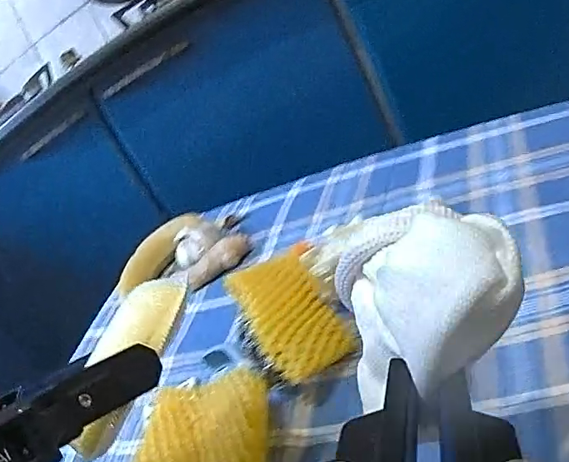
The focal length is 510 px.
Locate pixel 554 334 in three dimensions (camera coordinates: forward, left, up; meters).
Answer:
(0.246, -0.145, -0.057)

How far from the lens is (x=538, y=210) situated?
33.1 centimetres

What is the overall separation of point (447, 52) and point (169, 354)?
537 mm

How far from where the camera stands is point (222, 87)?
0.713 metres

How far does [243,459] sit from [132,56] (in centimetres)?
60.7

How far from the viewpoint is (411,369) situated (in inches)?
4.54

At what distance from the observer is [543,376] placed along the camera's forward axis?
0.757 ft

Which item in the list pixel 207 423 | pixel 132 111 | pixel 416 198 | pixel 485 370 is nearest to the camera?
pixel 485 370

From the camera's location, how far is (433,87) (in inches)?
27.34

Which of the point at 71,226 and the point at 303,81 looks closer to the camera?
the point at 303,81

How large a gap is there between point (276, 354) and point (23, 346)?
913 millimetres

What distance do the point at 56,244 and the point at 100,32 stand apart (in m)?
0.590

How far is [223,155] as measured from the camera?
2.513 ft

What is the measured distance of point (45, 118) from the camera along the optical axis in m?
0.743

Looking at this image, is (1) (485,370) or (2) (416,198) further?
(2) (416,198)

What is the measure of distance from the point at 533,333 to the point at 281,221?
0.307m

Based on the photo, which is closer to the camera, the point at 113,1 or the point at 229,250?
the point at 229,250

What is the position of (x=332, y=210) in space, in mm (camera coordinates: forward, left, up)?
(484, -46, 20)

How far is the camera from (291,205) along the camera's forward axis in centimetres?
53.9

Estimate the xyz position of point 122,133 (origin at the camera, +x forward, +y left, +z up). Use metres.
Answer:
(0.754, 0.256, 0.146)

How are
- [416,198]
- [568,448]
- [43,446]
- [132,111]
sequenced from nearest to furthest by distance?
[43,446], [568,448], [416,198], [132,111]

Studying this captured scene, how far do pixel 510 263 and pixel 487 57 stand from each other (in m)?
0.653

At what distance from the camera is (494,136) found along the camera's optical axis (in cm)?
44.5
